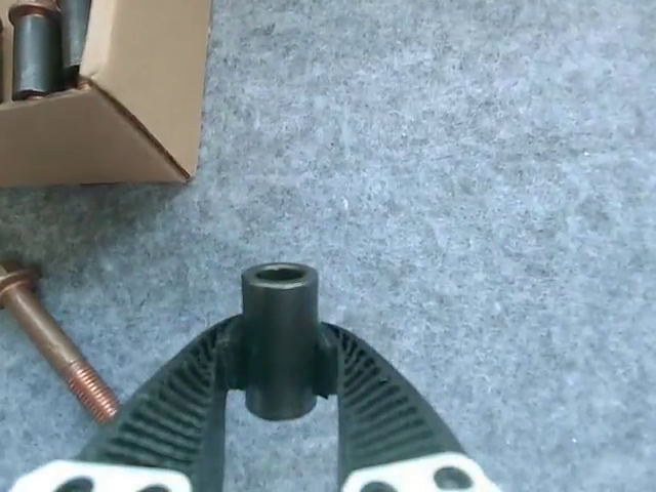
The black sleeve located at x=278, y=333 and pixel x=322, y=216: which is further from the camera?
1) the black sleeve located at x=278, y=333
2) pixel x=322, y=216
2
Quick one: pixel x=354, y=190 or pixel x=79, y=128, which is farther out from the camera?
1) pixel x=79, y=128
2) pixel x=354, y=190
2
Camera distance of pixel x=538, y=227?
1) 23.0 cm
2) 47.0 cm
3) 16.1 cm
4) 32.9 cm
3
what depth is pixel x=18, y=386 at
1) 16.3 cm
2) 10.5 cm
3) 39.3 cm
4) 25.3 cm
1
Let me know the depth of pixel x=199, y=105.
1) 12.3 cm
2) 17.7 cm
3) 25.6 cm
2
